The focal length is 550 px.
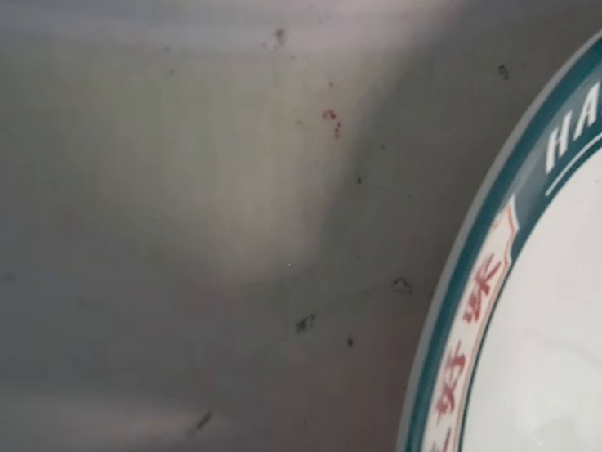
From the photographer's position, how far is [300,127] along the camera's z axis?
0.09 metres

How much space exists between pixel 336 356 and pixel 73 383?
4.2 centimetres

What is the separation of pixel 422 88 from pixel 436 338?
0.145ft

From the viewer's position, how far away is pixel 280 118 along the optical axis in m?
0.09

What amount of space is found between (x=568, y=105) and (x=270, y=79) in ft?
0.17

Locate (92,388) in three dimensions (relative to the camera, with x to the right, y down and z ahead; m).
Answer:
(-0.029, 0.022, 0.088)

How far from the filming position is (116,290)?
8.7cm

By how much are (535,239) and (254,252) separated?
59 millimetres

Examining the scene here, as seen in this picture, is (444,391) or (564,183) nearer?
(444,391)

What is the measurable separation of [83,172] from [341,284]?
45mm

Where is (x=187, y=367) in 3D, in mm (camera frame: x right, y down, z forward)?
(-17, 21, 93)

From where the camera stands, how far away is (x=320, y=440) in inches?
4.13

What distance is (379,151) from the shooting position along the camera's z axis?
100mm

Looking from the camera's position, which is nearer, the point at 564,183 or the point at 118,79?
the point at 118,79

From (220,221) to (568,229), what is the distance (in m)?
0.08

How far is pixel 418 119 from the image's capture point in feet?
0.33

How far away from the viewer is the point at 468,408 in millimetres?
108

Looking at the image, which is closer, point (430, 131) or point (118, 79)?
point (118, 79)

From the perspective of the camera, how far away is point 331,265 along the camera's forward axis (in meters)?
0.10

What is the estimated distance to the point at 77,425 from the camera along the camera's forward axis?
0.09 metres

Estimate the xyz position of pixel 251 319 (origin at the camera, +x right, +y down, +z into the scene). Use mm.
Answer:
(-7, 14, 96)
